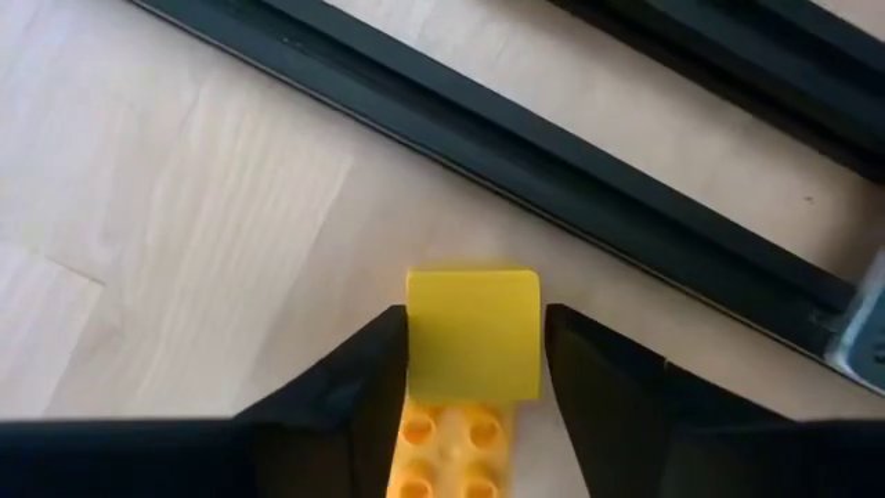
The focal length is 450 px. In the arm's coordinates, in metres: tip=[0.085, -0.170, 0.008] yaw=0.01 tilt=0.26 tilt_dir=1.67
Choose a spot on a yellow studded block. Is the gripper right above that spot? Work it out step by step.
Yellow studded block: at (457, 436)
Spot straight below the gripper: (487, 326)
Gap right in the picture ≈ -0.007 m
Gap up in the picture ≈ -0.028 m
Picture right, in the arm's axes = (cos(yaw), sin(yaw)) = (cos(0.01), sin(0.01)) = (1.000, 0.010)
Picture up, in the arm's axes = (-sin(yaw), cos(yaw)) = (-0.010, 1.000)
Move = gap right * picture right + gap up * picture up = -0.007 * (1.000, 0.010) + (-0.028) * (-0.010, 1.000) = (-0.007, -0.028) m
Goal = tip + move = (0.085, -0.170) + (-0.007, -0.028) = (0.078, -0.198) m
Length of the move = sqrt((-0.007)^2 + (-0.028)^2) = 0.029 m
Lined up (within 0.02 m)? 0.029 >= 0.02, so no
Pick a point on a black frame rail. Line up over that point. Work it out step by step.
Black frame rail: at (293, 36)
Spot straight below the gripper: (487, 326)
Gap right in the picture ≈ -0.049 m
Gap up in the picture ≈ 0.070 m
Picture right, in the arm's axes = (cos(yaw), sin(yaw)) = (cos(0.01), sin(0.01)) = (1.000, 0.010)
Picture up, in the arm's axes = (-sin(yaw), cos(yaw)) = (-0.010, 1.000)
Move = gap right * picture right + gap up * picture up = -0.049 * (1.000, 0.010) + 0.070 * (-0.010, 1.000) = (-0.050, 0.070) m
Goal = tip + move = (0.085, -0.170) + (-0.050, 0.070) = (0.035, -0.100) m
Length of the move = sqrt((-0.050)^2 + 0.070^2) = 0.086 m
Lined up to begin with (within 0.02 m)? 0.086 >= 0.02, so no
